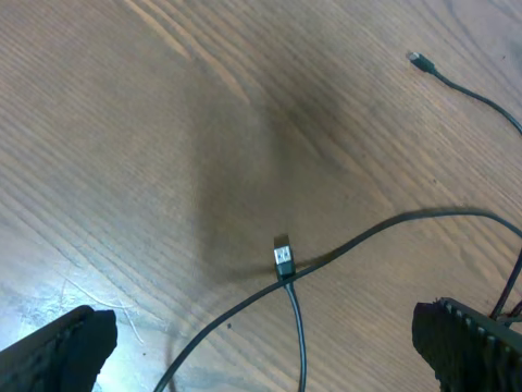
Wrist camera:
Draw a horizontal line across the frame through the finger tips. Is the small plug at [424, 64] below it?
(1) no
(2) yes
(1)
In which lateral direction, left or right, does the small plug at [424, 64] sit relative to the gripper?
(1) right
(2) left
(1)
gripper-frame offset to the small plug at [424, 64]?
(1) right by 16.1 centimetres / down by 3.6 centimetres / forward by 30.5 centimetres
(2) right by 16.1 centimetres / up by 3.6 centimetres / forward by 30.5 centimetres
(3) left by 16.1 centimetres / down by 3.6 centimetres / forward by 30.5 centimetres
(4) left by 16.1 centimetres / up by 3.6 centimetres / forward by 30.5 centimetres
(2)
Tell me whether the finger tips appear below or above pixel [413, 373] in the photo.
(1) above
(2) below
(1)
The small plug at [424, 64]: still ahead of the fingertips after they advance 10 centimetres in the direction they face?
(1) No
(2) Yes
(2)
